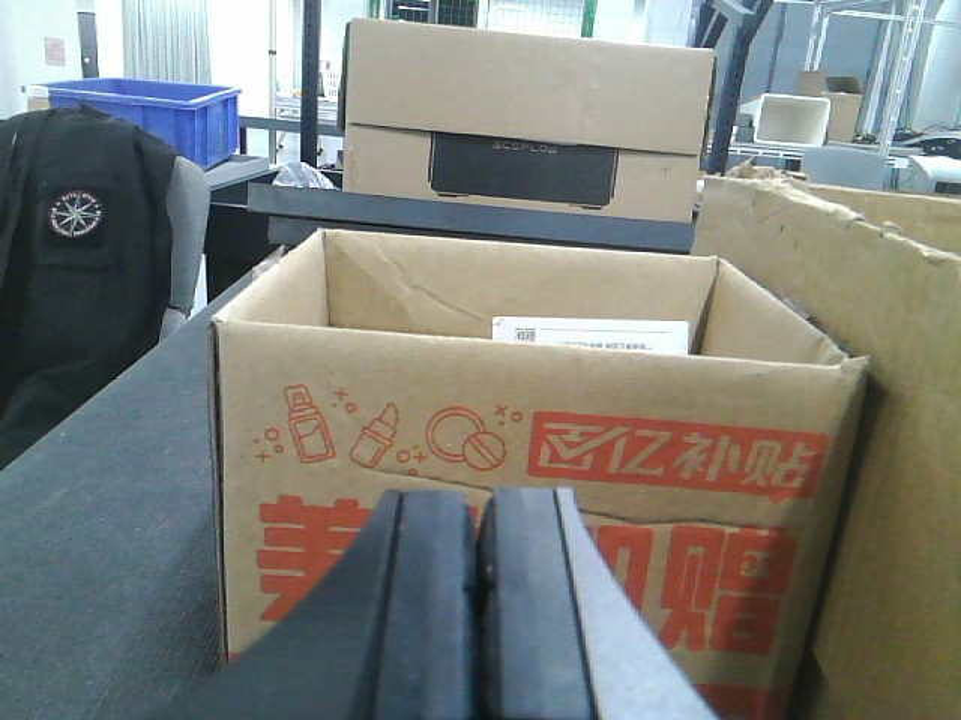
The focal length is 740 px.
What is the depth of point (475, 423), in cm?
23.5
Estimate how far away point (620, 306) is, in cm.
38.3
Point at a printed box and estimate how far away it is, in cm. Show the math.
Position in the image: (526, 452)
Edges: (216, 426), (837, 503)
Apparent span = sqrt((837 - 216)**2 + (503 - 426)**2) = 626 px
Actual span ~ 19.9 cm
Depth = focal length * actual span / apparent span = 740 * 19.9 / 626 = 23.5 cm
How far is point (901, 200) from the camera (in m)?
0.411
